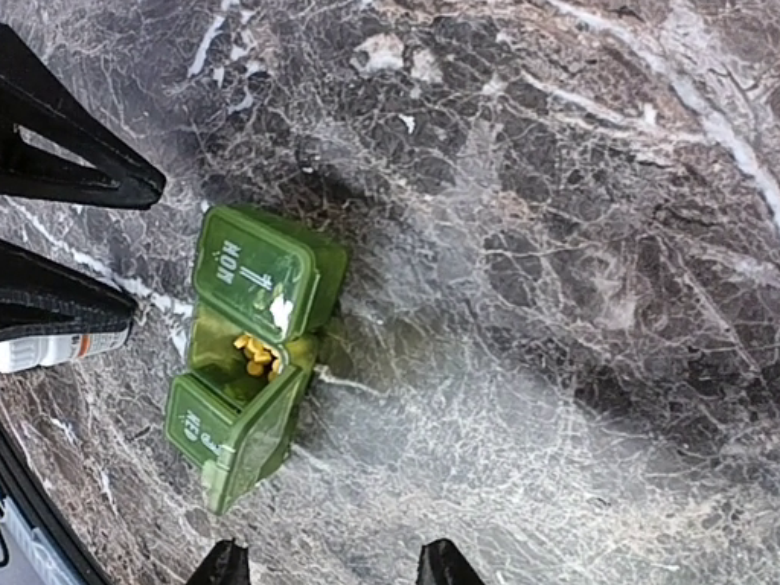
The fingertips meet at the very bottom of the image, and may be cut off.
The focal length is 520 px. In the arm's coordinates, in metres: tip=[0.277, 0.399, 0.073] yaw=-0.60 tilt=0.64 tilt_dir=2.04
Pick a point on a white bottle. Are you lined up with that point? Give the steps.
White bottle: at (15, 355)
Going straight down, the gripper lands at: (447, 453)
Gap right in the picture ≈ -0.147 m
Gap up in the picture ≈ 0.020 m
Picture right, in the arm's axes = (cos(yaw), sin(yaw)) = (cos(-0.60), sin(-0.60)) = (0.825, -0.565)
Picture up, in the arm's axes = (-sin(yaw), cos(yaw)) = (0.565, 0.825)
Move = gap right × picture right + gap up × picture up = -0.147 × (0.825, -0.565) + 0.020 × (0.565, 0.825) = (-0.110, 0.100) m
New position = tip + move = (0.277, 0.399) + (-0.110, 0.100) = (0.167, 0.499) m
Length of the move = √((-0.110)² + 0.100²) = 0.149 m
Lined up (within 0.02 m)? 0.149 ≥ 0.02, so no
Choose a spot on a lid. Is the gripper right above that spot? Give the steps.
Lid: at (256, 274)
Going straight down, the gripper lands at: (447, 453)
Gap right in the picture ≈ -0.047 m
Gap up in the picture ≈ 0.050 m
Picture right, in the arm's axes = (cos(yaw), sin(yaw)) = (cos(-0.60), sin(-0.60)) = (0.825, -0.565)
Picture up, in the arm's axes = (-sin(yaw), cos(yaw)) = (0.565, 0.825)
Move = gap right × picture right + gap up × picture up = -0.047 × (0.825, -0.565) + 0.050 × (0.565, 0.825) = (-0.011, 0.068) m
New position = tip + move = (0.277, 0.399) + (-0.011, 0.068) = (0.266, 0.467) m
Length of the move = √((-0.011)² + 0.068²) = 0.069 m
Lined up (within 0.02 m)? 0.069 ≥ 0.02, so no
